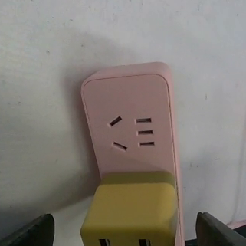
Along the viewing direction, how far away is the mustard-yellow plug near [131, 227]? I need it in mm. 127 millimeters
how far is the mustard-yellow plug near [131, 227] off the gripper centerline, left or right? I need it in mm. 4 millimeters to the right
